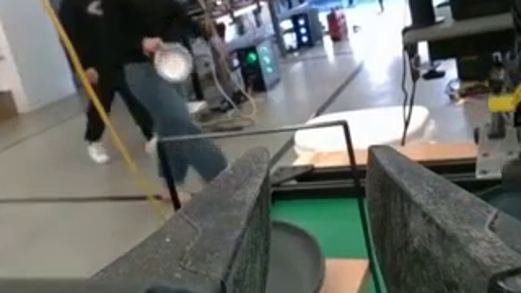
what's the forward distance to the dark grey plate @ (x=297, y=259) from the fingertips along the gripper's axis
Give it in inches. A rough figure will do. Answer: roughly 11 in
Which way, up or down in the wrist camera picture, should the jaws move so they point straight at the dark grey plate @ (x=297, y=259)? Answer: down
